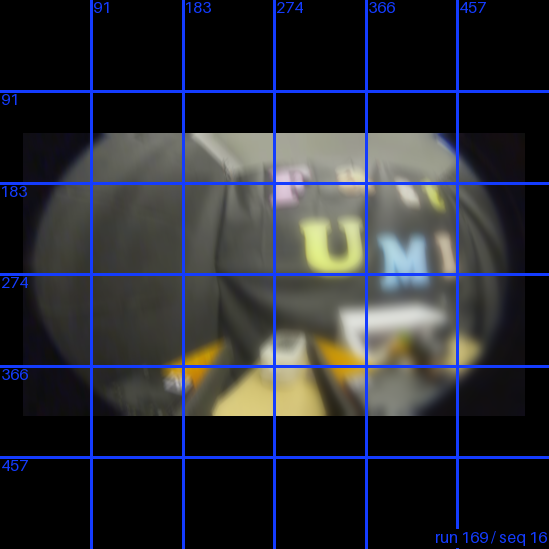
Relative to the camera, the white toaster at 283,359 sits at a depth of 42.7 cm.
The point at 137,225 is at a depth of 43.3 cm.
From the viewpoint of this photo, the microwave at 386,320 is 43.9 cm away.
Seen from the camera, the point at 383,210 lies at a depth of 73.4 cm.
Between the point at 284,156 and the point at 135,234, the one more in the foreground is the point at 135,234.
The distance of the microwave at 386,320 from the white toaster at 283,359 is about 38.6 cm.
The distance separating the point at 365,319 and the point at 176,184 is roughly 113.3 cm.
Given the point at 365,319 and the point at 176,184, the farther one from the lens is the point at 176,184.
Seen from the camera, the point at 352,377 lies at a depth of 6.6 cm.
